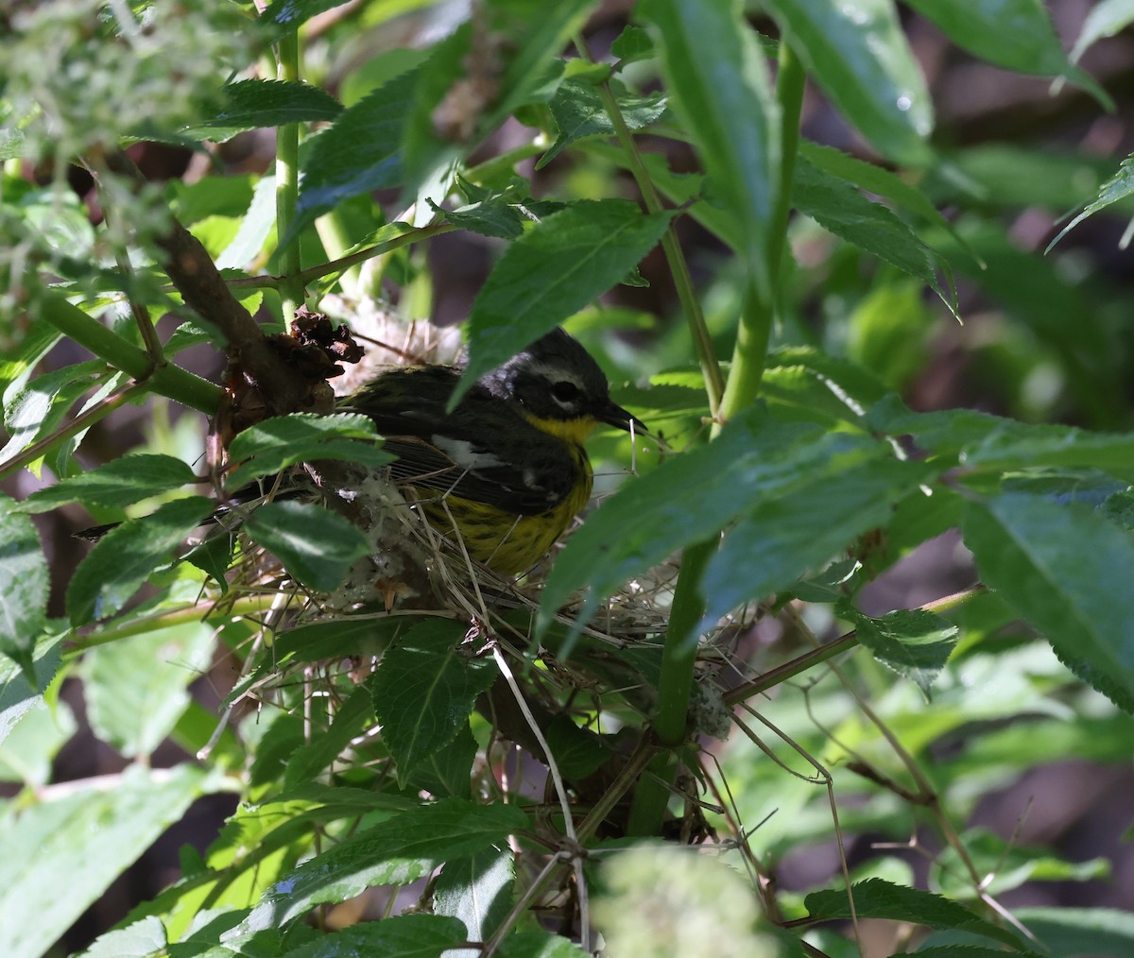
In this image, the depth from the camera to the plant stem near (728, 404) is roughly 489 mm.
